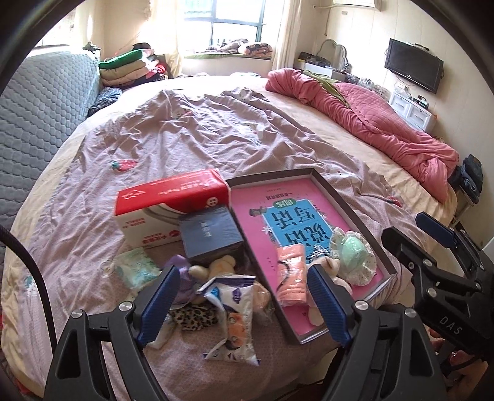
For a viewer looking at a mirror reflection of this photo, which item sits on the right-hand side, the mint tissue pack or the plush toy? the mint tissue pack
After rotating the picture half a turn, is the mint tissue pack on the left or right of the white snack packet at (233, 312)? right
